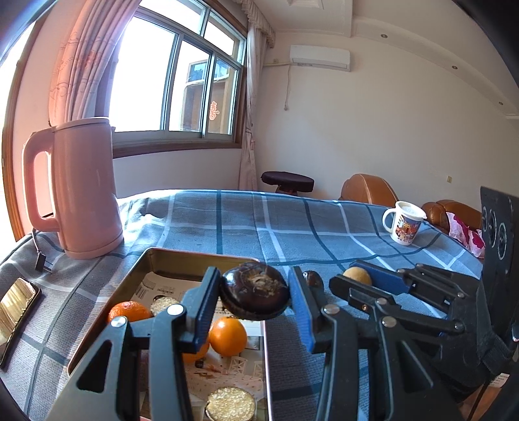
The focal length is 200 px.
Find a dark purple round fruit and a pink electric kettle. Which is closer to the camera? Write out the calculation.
Dark purple round fruit: at (256, 296), depth ~ 10.3 cm
Pink electric kettle: at (84, 187), depth ~ 22.7 cm
Depths: 10.3 < 22.7
Closer: dark purple round fruit
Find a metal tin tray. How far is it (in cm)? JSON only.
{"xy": [194, 254], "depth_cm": 23.9}
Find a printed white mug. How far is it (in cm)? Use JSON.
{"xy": [404, 226], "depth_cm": 41.4}
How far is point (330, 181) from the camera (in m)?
2.429
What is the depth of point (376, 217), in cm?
49.9
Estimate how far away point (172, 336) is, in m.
0.061
